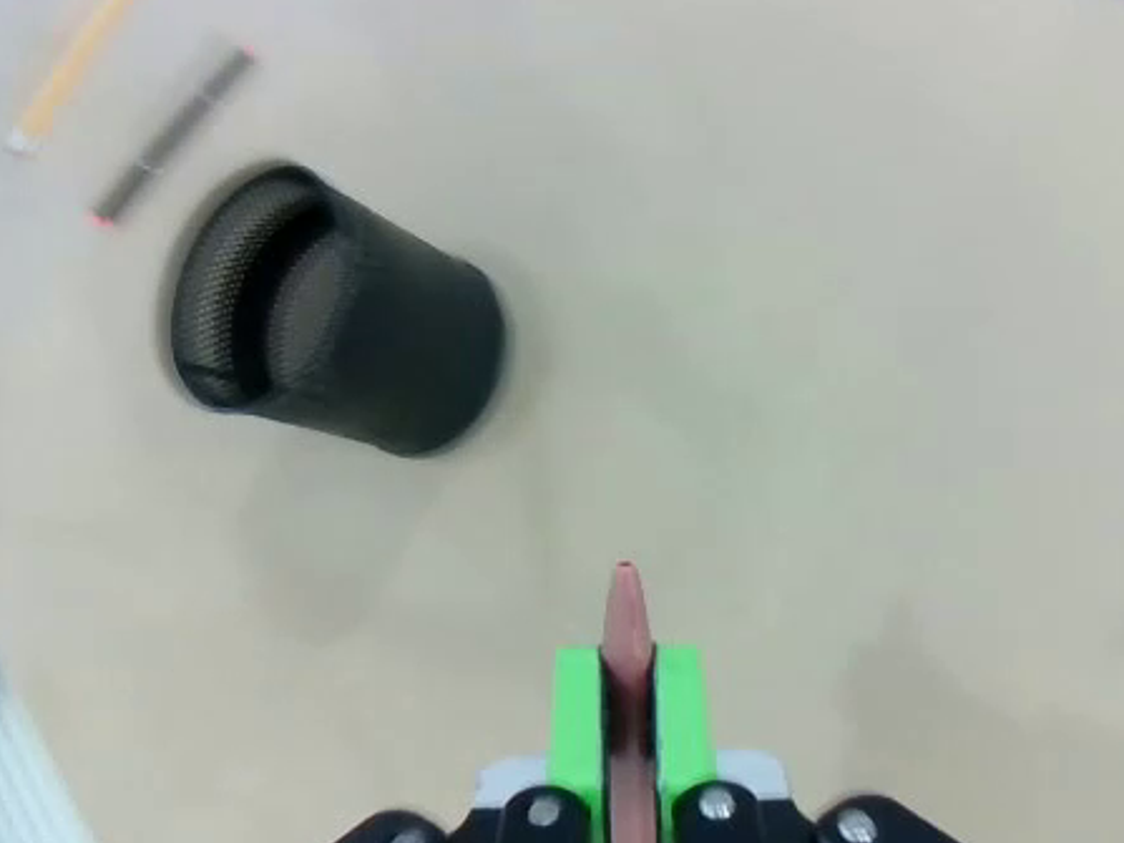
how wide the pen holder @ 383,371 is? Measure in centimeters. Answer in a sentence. The real width of the pen holder @ 383,371 is roughly 7.2 centimeters.
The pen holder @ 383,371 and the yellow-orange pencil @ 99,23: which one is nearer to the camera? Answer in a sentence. When the pen holder @ 383,371 and the yellow-orange pencil @ 99,23 are compared by distance to the camera, the closer is the pen holder.
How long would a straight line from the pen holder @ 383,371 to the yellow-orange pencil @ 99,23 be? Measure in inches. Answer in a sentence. The direct distance between the pen holder @ 383,371 and the yellow-orange pencil @ 99,23 works out to 17.3 inches.
